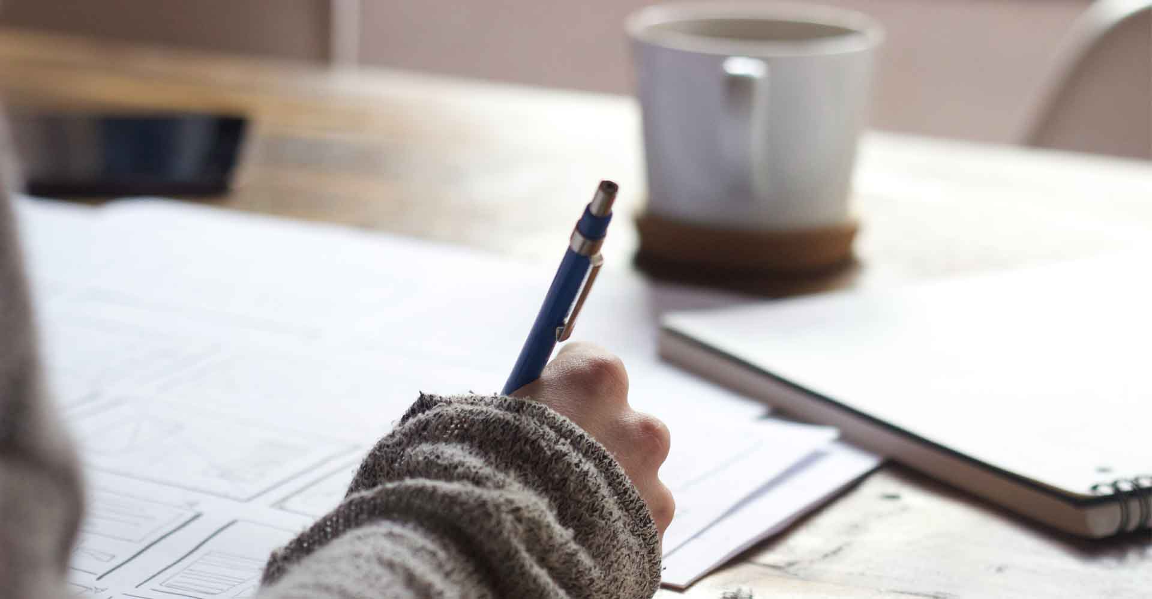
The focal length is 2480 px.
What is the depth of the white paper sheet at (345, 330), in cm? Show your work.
Opposite edges: (91, 459), (874, 459)
Real span ≈ 25.2 cm
Span in pixels = 874 − 91 = 783 px
Depth = focal length × real span / span in pixels = 2480 × 25.2 / 783 = 79.8 cm
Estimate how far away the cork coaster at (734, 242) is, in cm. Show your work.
Opposite edges: (638, 241), (854, 251)
Real span ≈ 8.2 cm
Span in pixels = √((854 − 638)² + (251 − 241)²) = 216 px
Depth = focal length × real span / span in pixels = 2480 × 8.2 / 216 = 94.1 cm
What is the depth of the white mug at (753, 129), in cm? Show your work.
Opposite edges: (626, 33), (883, 33)
Real span ≈ 9.5 cm
Span in pixels = 883 − 626 = 257 px
Depth = focal length × real span / span in pixels = 2480 × 9.5 / 257 = 91.7 cm
